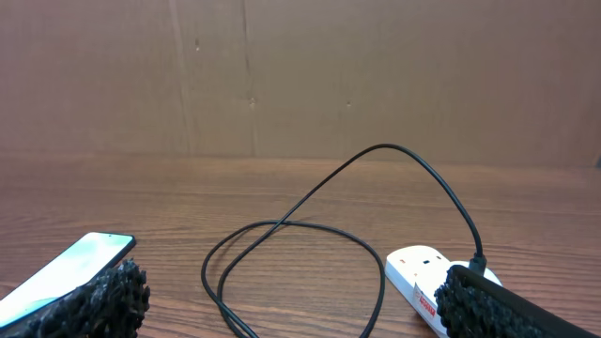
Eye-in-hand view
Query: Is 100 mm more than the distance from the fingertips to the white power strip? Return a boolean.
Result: false
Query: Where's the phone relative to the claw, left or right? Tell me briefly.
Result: Left.
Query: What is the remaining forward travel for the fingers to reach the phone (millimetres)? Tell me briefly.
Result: Around 228 mm forward.
